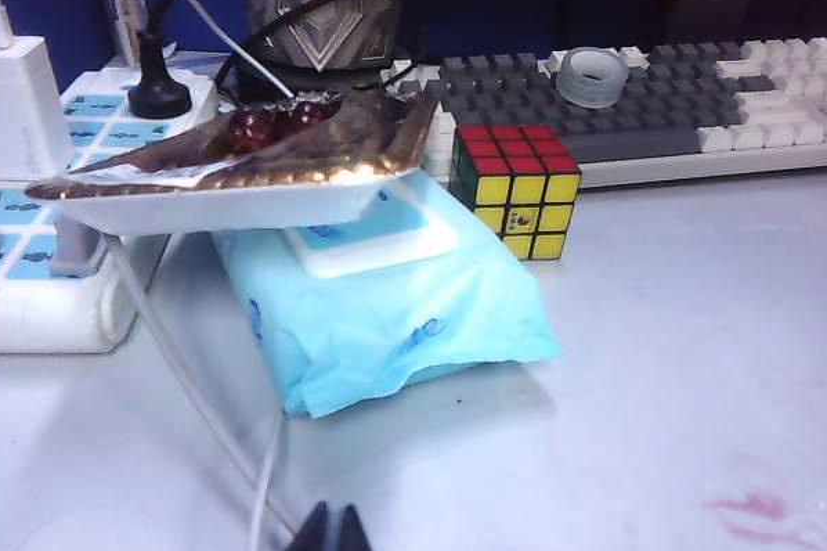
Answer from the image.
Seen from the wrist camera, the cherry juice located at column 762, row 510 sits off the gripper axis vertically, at 11.6 cm down.
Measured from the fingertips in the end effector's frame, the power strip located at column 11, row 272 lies 16.1 cm to the left, 6.0 cm down and 17.3 cm forward.
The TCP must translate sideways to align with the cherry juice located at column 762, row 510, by 14.4 cm to the right.
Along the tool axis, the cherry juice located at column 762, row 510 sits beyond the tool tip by 9.6 cm.
